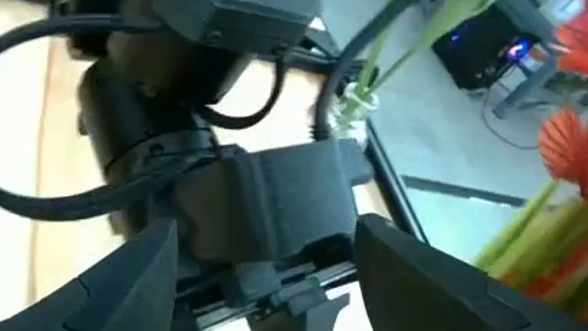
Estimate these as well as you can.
Prompt: Is pixel <311, 101> nearer the camera than pixel <495, 205> is?
Response: Yes

Prompt: From the camera's viewpoint, is pixel <447, 96> closer in than pixel <221, 227>?
Response: No

Prompt: farther from camera: pixel <87, 148> than pixel <475, 70>?
Response: No

Prompt: Camera-to-pixel <378, 162> range?
Response: 53.9 cm

Prompt: What's the as-the-crow-flies distance from pixel <447, 96> to pixel <311, 101>?
Response: 254.5 cm

